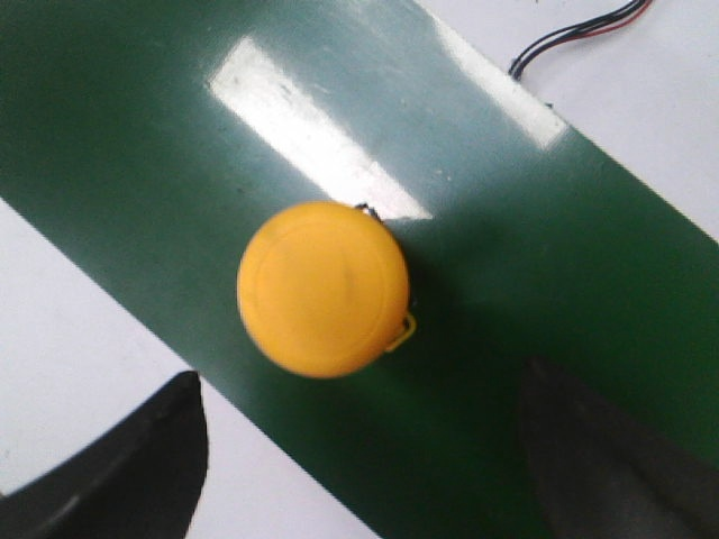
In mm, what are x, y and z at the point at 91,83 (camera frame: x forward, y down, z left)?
(180, -57, 88)

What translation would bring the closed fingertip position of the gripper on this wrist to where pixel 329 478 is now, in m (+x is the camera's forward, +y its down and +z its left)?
(0.067, 0.042, 0.012)

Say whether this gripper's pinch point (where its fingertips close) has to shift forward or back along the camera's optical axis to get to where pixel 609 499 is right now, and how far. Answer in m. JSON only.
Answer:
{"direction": "back", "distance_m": 0.037}

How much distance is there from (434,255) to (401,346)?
0.032m

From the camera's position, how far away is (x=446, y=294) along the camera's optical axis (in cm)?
17.7

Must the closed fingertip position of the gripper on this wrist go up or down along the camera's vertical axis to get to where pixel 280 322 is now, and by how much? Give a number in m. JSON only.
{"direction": "up", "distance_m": 0.018}

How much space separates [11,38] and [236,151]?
81mm

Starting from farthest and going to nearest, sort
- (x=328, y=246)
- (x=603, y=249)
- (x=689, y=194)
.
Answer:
(x=689, y=194) → (x=603, y=249) → (x=328, y=246)

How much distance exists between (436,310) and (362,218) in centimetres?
7.3

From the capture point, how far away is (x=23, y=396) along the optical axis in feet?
0.867

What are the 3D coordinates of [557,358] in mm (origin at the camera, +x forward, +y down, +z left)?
(175, 32, -61)

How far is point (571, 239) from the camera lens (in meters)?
0.173

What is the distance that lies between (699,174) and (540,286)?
11.5 centimetres

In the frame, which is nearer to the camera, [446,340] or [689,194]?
[446,340]

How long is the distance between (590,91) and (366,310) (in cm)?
17.9

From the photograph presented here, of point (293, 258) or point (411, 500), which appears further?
point (411, 500)

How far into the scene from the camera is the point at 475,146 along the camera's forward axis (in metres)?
0.174

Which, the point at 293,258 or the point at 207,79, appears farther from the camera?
the point at 207,79

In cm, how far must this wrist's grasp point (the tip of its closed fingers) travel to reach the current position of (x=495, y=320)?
7.3

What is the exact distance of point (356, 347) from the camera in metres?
0.111

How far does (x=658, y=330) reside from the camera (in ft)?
0.562

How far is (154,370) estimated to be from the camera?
0.861 ft

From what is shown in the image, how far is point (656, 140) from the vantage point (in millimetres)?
237

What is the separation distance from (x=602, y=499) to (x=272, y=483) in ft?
0.676

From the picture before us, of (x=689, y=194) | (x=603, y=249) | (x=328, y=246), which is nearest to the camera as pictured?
(x=328, y=246)

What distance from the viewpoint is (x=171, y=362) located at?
0.261 metres

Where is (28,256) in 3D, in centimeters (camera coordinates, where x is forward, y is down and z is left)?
(25.8, 0.0, 15.5)
